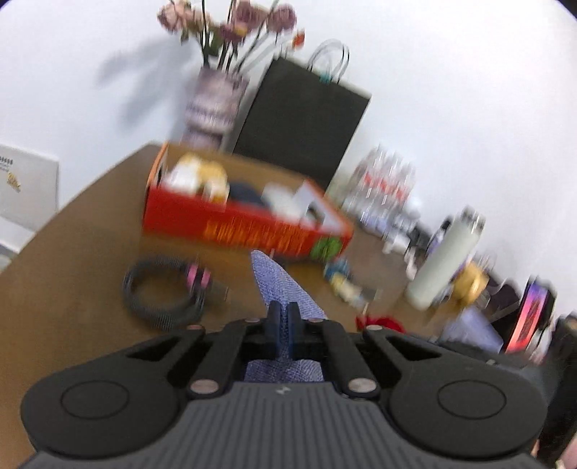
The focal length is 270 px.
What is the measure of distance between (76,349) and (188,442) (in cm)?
21.4

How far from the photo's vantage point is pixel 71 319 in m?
0.187

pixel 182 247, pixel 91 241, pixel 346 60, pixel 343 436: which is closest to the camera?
pixel 343 436

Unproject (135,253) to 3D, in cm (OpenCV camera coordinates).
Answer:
(-18.5, 1.4, 29.8)

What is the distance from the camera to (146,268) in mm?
273

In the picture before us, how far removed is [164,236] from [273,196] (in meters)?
0.253

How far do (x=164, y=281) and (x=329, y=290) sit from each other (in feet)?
0.799

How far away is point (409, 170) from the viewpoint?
2.524 ft

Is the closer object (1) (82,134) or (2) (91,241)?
(2) (91,241)

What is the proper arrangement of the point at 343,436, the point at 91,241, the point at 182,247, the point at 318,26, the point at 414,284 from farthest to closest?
the point at 318,26 > the point at 414,284 > the point at 182,247 > the point at 91,241 > the point at 343,436

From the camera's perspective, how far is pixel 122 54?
0.513m

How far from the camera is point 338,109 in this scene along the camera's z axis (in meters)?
0.580

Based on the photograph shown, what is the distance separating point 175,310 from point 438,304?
0.534 metres

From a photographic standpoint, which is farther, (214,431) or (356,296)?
(356,296)

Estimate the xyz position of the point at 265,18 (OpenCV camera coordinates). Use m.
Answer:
(-0.038, -0.436, 0.393)

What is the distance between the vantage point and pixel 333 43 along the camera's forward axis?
570 millimetres

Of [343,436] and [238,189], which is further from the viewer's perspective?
[238,189]

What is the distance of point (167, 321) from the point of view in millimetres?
236

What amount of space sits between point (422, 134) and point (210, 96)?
63.3 centimetres

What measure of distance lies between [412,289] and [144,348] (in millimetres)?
517

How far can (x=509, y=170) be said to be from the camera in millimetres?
809

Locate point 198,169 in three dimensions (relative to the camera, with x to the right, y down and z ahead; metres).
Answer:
(-0.157, -0.132, 0.462)

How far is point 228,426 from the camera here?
1.77 inches
